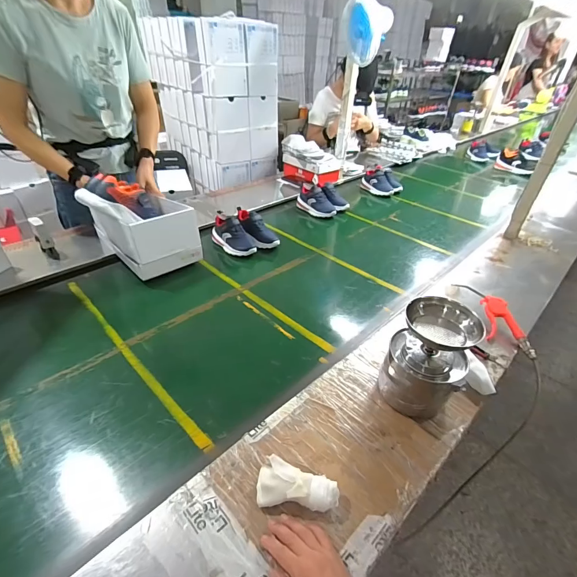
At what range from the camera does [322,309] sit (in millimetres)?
958

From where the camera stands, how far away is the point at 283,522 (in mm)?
447

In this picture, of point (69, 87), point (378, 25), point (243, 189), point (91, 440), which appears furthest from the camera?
point (243, 189)

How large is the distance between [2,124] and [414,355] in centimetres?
126.3

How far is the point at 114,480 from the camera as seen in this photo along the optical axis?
1.726ft

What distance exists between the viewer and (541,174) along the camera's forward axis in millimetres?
1237

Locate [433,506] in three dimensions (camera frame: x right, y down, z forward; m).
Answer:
(0.540, 0.810, 1.156)

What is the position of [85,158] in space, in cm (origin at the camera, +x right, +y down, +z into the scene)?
(-65.4, -41.3, 113.2)

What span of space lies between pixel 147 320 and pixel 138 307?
0.051 metres

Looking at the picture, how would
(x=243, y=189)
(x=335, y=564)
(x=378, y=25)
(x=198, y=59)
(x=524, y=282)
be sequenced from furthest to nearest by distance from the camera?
(x=243, y=189) → (x=198, y=59) → (x=378, y=25) → (x=524, y=282) → (x=335, y=564)

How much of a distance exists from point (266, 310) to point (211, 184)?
4.011ft

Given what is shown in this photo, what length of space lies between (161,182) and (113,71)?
2.696 feet

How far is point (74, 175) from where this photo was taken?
3.574 ft

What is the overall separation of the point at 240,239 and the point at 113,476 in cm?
78.8

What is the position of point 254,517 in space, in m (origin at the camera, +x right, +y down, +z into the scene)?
(-0.049, 0.338, 0.461)

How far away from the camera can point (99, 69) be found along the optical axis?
40.91 inches

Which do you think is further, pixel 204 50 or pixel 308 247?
pixel 204 50

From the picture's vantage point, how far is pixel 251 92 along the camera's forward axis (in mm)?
1691

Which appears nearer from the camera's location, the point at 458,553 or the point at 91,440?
the point at 91,440

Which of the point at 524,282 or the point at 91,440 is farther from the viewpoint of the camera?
the point at 524,282

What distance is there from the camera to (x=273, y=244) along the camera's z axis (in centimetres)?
118.1

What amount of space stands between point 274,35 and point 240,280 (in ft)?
3.973

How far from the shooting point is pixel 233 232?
3.773 feet
